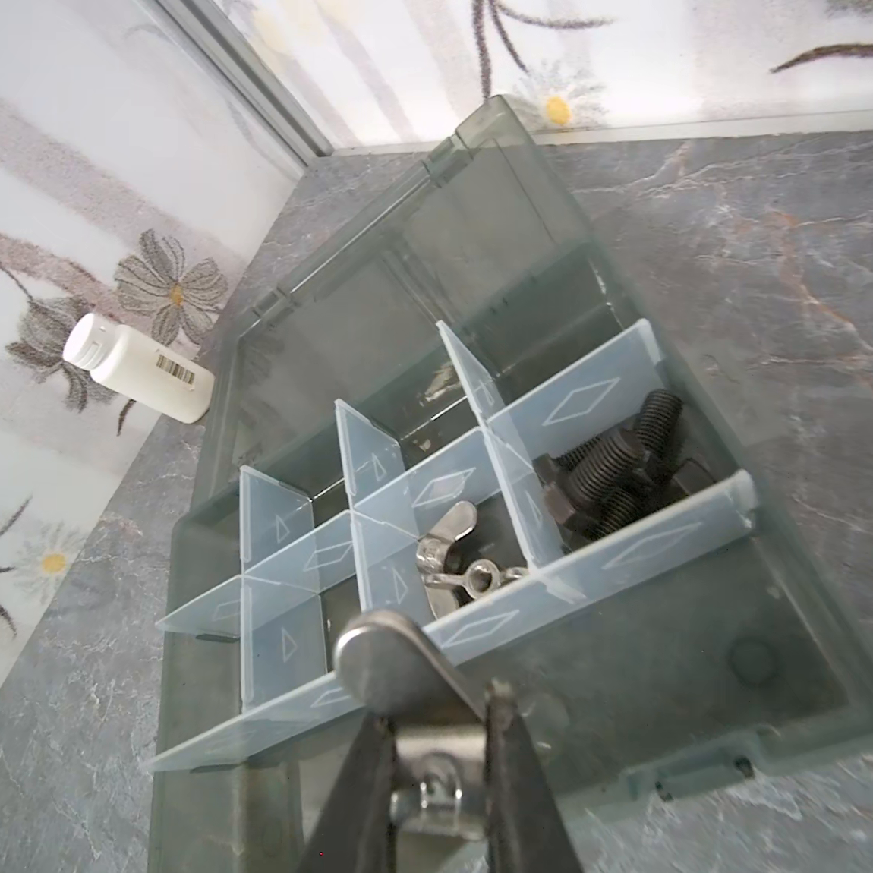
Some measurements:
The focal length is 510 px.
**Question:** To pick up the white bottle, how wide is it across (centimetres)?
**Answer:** 4.9

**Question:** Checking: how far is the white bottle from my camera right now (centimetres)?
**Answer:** 41.5

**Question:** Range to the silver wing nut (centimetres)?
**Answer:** 8.3

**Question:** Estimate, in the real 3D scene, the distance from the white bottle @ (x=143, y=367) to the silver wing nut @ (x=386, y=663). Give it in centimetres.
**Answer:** 41.5

